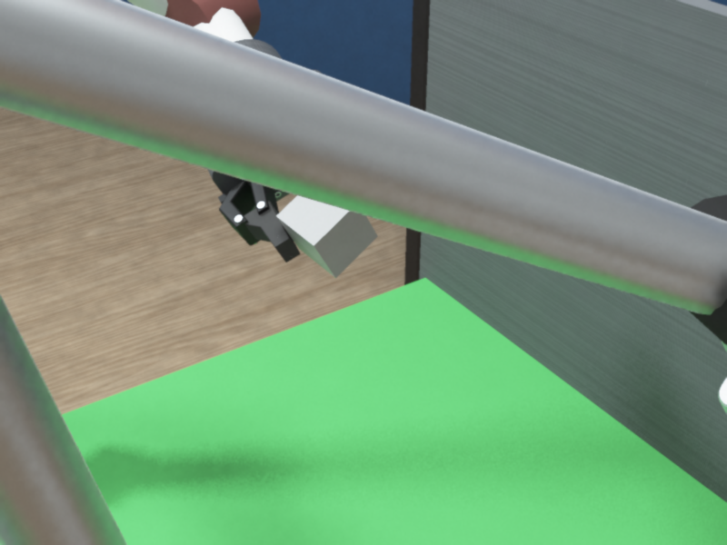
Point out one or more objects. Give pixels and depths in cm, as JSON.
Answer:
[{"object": "block", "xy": [327, 232], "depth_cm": 51.5}]

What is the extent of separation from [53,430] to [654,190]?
0.57m

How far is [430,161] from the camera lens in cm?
38.5

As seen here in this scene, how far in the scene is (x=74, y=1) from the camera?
324 mm

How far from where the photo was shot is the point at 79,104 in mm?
329

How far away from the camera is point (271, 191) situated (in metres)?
0.57

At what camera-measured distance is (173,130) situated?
344mm

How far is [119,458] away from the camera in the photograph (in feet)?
2.95

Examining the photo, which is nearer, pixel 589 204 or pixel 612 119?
pixel 589 204

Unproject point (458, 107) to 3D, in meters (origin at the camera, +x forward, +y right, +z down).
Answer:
(1.006, 0.099, -0.172)

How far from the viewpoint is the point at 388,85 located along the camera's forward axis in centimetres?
336.8

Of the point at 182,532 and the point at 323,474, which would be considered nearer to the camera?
the point at 182,532

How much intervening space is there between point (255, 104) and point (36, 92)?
75 mm

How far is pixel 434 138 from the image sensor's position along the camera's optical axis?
1.273 feet

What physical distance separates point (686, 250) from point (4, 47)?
307 mm

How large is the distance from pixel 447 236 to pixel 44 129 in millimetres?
3317

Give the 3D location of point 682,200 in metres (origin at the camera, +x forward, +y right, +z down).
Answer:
(0.791, 0.261, -0.059)

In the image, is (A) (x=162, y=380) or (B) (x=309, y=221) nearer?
(B) (x=309, y=221)
